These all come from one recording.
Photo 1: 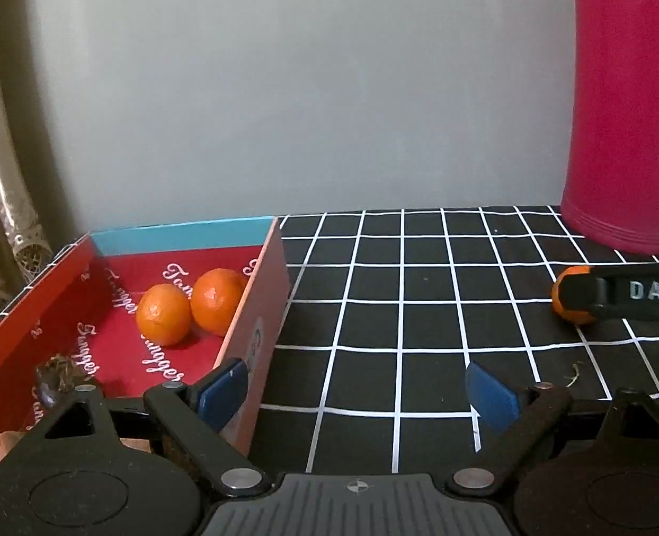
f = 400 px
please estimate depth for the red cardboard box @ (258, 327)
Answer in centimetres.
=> 20.5 centimeters
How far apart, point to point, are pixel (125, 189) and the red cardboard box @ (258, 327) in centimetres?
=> 38.2 centimeters
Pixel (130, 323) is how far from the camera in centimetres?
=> 27.3 centimeters
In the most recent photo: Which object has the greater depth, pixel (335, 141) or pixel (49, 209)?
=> pixel (49, 209)
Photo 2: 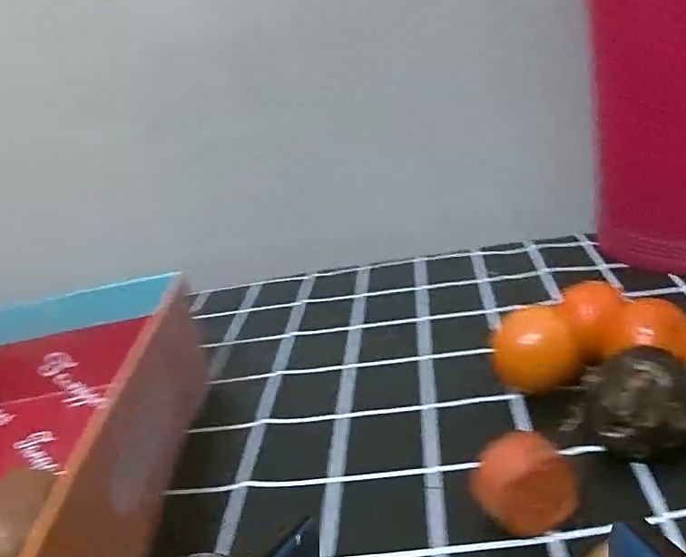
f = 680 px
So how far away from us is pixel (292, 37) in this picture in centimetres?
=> 47.6 centimeters
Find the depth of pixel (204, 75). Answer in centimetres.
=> 49.0 centimeters
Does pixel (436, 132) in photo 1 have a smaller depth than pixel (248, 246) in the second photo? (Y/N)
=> Y
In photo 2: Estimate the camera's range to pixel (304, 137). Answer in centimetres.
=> 50.0 centimeters
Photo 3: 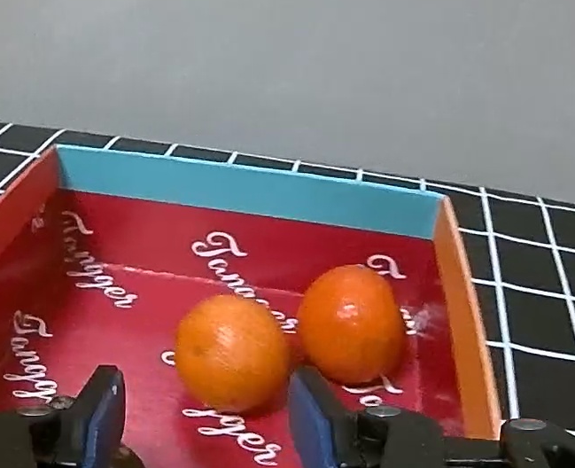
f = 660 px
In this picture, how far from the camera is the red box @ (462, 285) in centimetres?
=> 21.6 centimeters
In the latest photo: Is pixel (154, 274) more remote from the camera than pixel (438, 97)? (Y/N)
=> N
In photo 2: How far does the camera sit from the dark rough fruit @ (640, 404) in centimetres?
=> 22.3 centimeters
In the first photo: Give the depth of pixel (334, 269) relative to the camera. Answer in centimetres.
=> 31.2 centimeters
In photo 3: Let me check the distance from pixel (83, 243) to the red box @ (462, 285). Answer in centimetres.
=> 16.8 centimeters
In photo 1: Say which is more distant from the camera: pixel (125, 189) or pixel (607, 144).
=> pixel (125, 189)
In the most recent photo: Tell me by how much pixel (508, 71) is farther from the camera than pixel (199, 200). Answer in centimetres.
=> 12.7 centimeters
